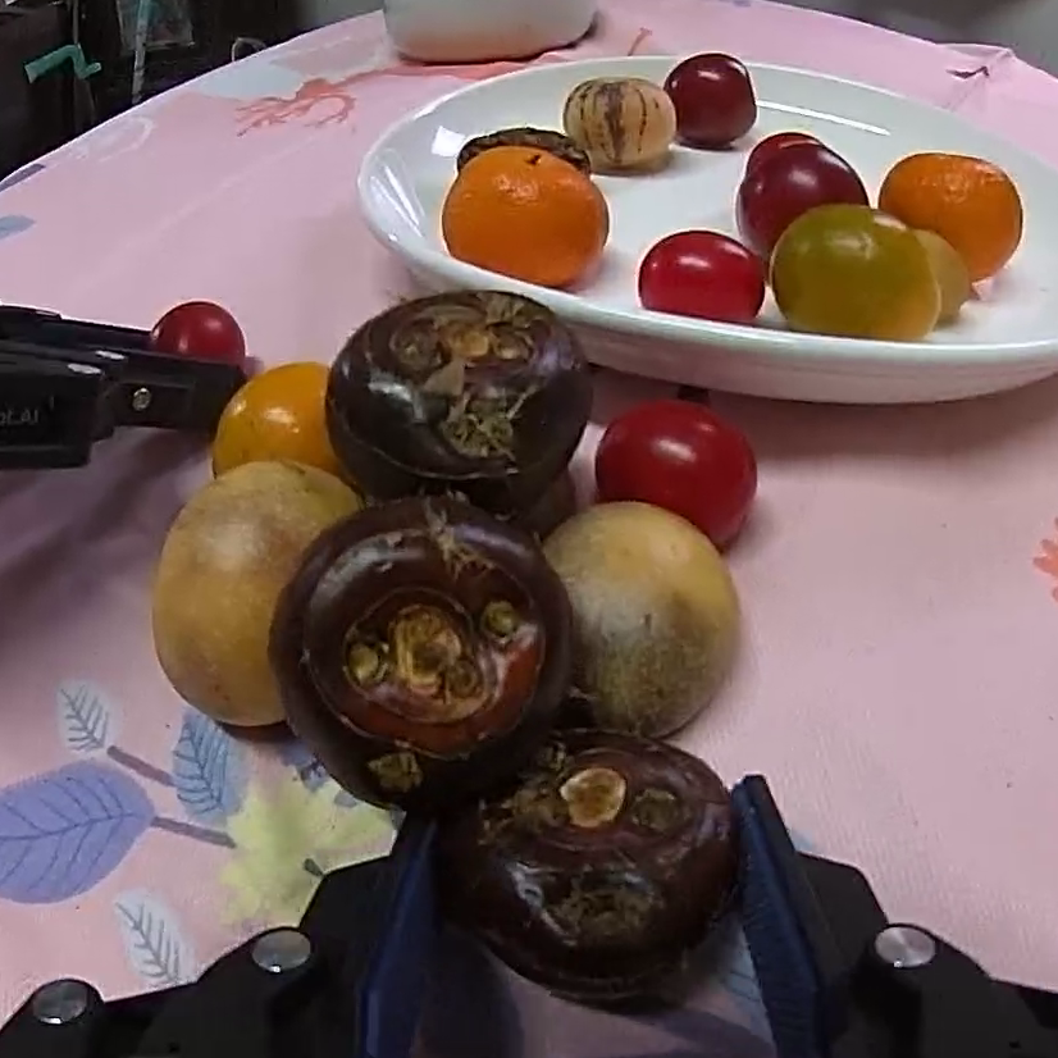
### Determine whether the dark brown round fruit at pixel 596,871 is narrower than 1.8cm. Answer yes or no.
No.

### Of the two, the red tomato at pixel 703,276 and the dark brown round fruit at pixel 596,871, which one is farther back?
The red tomato.

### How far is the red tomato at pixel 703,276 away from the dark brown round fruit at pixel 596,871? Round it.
14cm.

